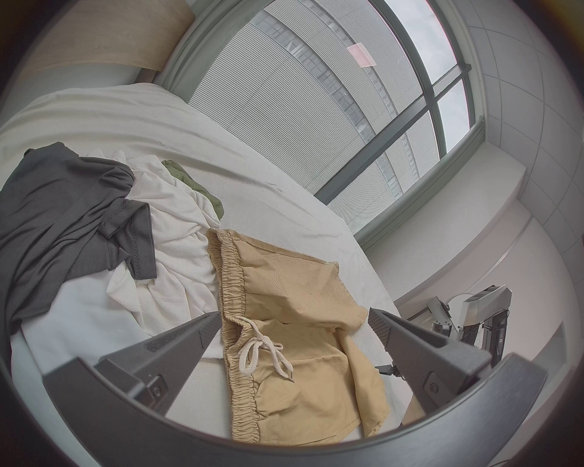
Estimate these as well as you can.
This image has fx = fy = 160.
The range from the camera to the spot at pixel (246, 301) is 0.191 metres.
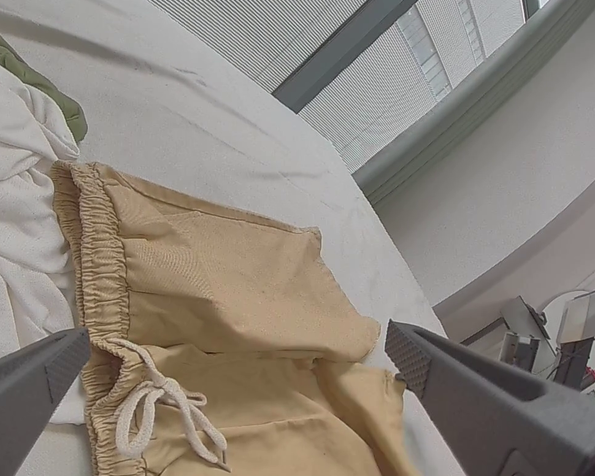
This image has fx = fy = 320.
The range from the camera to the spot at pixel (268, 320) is 0.291 metres.
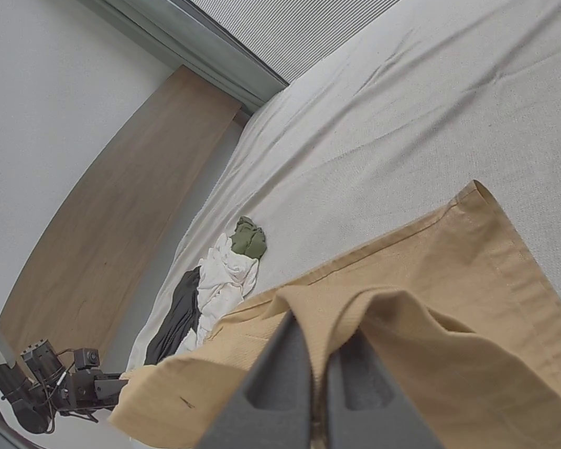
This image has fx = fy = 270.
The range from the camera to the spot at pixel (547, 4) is 0.181 metres.
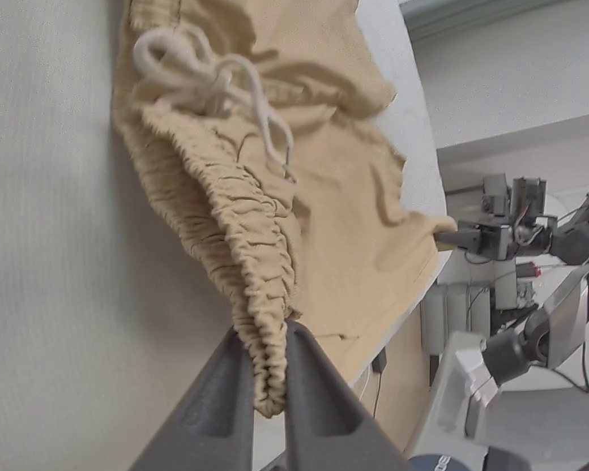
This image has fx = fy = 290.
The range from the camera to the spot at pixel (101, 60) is 0.111 metres.
